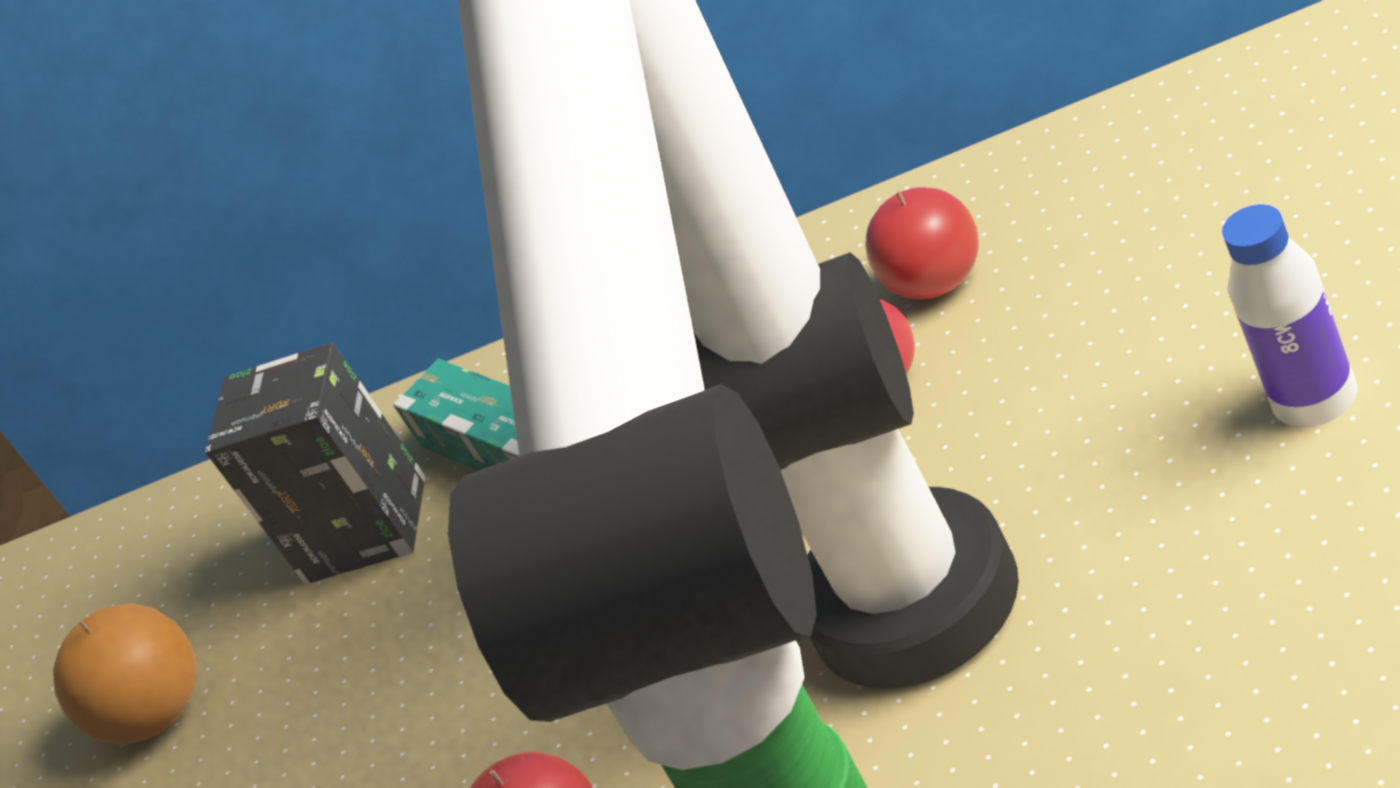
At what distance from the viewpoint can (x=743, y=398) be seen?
117.6 centimetres

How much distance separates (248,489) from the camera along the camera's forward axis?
1493 millimetres

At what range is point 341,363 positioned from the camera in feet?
4.937

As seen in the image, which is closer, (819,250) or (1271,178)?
(1271,178)

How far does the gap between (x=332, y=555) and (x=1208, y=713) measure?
0.573 meters

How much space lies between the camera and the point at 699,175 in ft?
3.689

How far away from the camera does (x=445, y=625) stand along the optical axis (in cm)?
146.5

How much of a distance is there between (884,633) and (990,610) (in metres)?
0.055

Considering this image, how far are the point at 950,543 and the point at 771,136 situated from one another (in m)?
0.619

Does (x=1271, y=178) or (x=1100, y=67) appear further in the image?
(x=1100, y=67)

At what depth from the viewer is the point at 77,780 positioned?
4.928 feet

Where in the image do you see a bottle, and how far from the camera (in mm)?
[1286, 320], 1249 mm

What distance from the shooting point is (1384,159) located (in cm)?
142.0

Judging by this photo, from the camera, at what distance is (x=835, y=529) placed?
123.9cm

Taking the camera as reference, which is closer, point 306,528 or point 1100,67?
point 306,528

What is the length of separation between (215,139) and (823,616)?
2.328 feet

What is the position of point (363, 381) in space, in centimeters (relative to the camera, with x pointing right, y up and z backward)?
(-25.8, 1.0, -194.2)

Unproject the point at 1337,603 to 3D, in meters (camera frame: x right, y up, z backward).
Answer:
(0.304, -0.100, -1.207)
